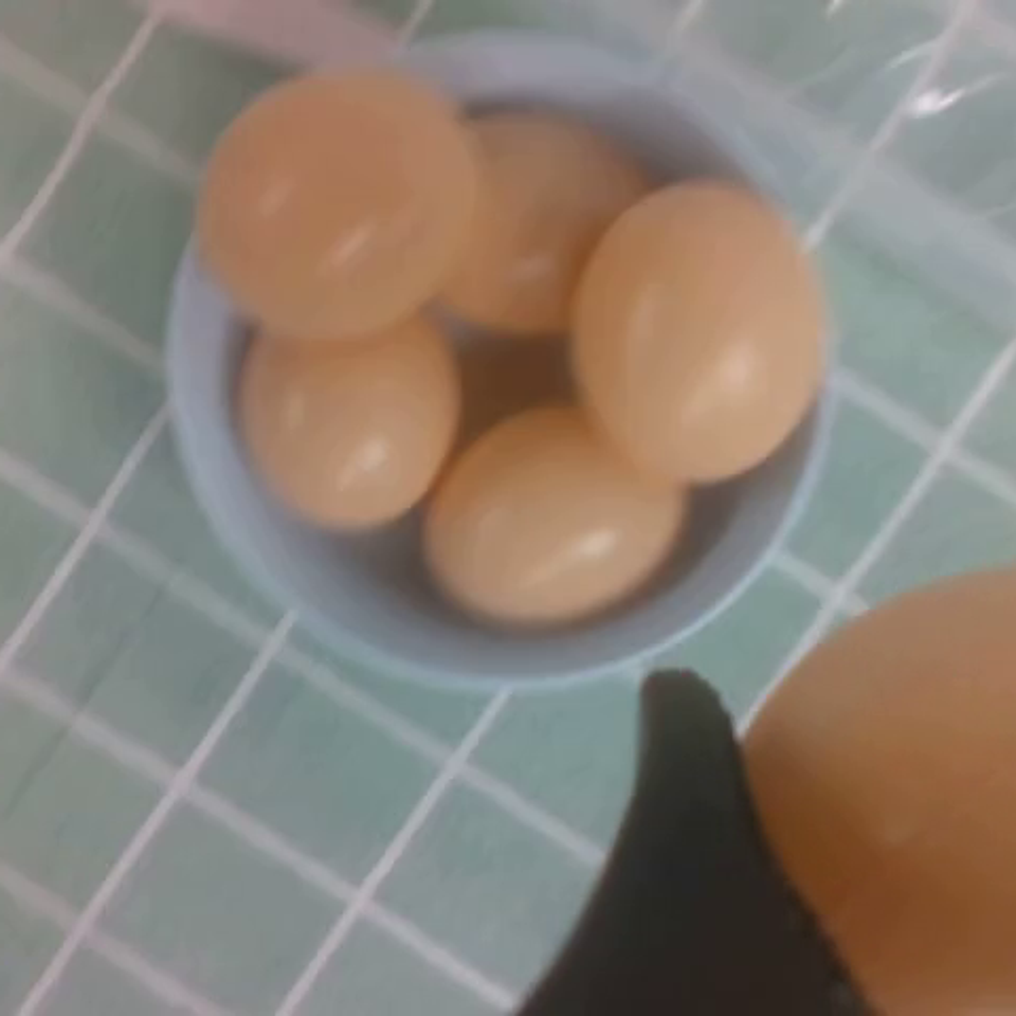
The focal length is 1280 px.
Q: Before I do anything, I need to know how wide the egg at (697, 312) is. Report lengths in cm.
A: 4.4 cm
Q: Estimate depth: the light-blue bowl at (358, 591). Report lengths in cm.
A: 25.5 cm
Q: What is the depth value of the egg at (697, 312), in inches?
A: 8.4 in
